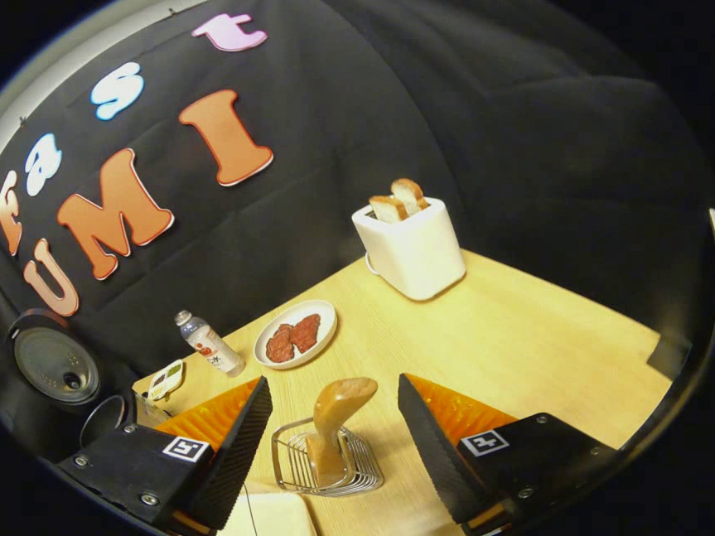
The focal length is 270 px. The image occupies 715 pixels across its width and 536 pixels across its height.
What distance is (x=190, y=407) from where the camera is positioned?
43.8 centimetres

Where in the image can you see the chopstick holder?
(326, 461)

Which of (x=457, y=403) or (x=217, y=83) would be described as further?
(x=217, y=83)

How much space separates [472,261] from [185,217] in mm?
714

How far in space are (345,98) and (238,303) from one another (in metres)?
0.763

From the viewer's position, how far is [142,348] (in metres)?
0.657

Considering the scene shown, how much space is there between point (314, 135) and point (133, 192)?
0.545 m

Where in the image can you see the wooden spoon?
(335, 418)

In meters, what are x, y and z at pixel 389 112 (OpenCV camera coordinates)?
(0.113, -0.532, 0.666)

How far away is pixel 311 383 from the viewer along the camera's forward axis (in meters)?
0.396

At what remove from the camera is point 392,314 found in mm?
475

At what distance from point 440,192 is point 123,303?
1.122 m

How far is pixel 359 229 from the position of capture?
20.47 inches

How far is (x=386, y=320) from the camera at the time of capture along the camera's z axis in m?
0.468

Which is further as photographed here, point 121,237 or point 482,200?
point 482,200

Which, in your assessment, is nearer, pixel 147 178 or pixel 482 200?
pixel 147 178

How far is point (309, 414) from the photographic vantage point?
0.335m

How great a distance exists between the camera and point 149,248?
0.575 meters

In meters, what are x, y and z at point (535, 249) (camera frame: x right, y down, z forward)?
(0.544, -0.059, 0.666)
